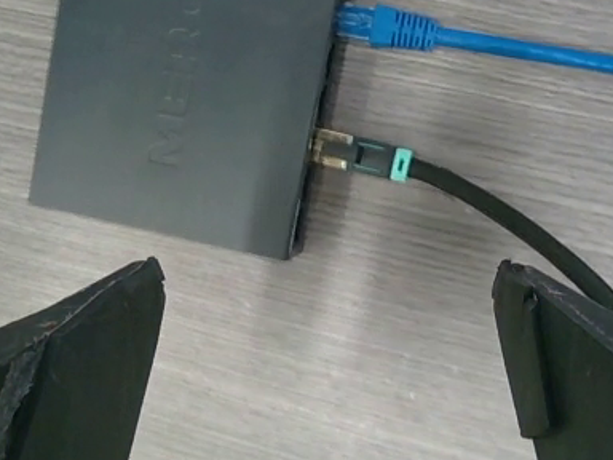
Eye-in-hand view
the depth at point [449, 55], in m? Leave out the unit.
0.218
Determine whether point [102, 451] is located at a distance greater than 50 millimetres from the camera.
yes
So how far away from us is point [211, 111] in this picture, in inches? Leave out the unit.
8.4
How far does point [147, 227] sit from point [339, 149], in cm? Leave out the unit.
7.2
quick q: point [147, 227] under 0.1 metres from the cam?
no
